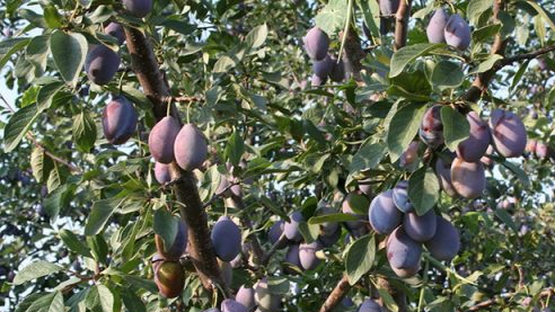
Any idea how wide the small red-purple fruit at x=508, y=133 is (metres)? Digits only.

0.032

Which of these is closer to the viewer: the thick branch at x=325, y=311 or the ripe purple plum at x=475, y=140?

ripe purple plum

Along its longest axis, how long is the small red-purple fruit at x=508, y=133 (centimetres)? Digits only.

4.6

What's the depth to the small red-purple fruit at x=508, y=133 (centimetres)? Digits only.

107.5

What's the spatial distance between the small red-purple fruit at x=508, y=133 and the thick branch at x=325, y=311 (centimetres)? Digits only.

39.5

